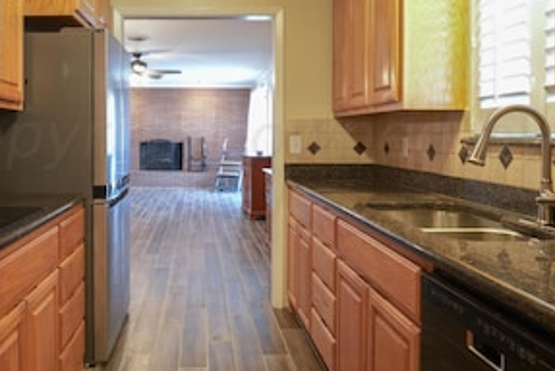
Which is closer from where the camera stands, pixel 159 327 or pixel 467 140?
pixel 467 140

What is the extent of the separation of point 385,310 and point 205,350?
134cm

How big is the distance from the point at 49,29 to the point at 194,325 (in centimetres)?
194

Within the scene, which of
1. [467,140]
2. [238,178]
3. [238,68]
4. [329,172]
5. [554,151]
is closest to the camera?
[554,151]

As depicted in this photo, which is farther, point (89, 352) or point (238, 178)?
point (238, 178)

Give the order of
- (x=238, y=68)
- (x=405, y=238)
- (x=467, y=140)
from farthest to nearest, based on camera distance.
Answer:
(x=238, y=68) → (x=467, y=140) → (x=405, y=238)

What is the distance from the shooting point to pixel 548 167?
5.70 feet

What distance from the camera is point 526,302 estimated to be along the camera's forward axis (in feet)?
3.31

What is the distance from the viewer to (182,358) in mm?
2610

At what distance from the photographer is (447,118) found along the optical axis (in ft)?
8.38

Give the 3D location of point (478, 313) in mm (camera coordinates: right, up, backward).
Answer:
(420, -271, -1187)

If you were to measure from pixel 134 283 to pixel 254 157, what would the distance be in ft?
11.6

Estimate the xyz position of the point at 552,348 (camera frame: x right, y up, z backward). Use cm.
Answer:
(46, -28, -98)

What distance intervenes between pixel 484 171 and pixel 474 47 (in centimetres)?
58

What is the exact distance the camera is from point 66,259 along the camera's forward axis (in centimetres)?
203

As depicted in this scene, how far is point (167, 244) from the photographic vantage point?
517 centimetres

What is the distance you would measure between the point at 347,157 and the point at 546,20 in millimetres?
1609

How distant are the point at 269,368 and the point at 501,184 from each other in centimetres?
139

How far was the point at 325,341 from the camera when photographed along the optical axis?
8.12 feet

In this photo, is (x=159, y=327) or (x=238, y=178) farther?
(x=238, y=178)

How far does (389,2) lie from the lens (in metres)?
2.40

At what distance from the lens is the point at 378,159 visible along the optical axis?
3323mm

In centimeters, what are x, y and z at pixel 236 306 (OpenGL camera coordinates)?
(-31, -81, -344)
